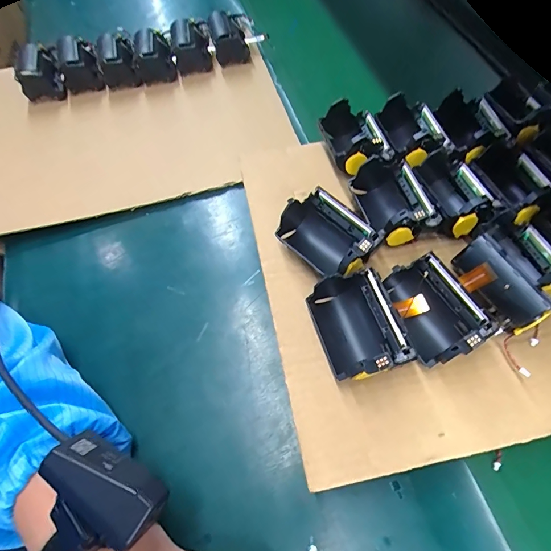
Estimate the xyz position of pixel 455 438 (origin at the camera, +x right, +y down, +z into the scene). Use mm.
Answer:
(119, 107, 245)

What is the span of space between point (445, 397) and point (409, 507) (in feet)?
0.274

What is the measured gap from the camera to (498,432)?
0.245 m

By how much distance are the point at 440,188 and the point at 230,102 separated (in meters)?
0.320

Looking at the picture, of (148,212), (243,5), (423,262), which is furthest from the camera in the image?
(243,5)

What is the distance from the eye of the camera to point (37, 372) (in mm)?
269

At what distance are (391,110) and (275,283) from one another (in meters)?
0.206

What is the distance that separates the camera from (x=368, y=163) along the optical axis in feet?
1.004

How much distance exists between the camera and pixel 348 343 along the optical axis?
0.888 ft

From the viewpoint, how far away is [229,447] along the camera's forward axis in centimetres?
29.2

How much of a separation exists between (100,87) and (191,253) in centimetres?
27.9

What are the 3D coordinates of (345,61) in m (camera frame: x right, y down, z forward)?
(0.093, -0.285, 0.493)

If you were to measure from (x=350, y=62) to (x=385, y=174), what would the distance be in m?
0.260

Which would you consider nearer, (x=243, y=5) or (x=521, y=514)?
(x=521, y=514)

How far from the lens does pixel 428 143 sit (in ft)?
1.051

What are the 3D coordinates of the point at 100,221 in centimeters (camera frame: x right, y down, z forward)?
(-19.3, -6.0, 41.0)

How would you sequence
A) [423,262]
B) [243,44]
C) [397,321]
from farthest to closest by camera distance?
[243,44], [423,262], [397,321]

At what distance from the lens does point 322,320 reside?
0.281m

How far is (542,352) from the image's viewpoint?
270 mm

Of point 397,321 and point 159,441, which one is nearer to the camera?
point 397,321

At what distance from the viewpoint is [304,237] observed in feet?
1.040

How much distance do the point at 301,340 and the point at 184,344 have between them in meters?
0.120

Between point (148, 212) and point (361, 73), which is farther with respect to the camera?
point (361, 73)
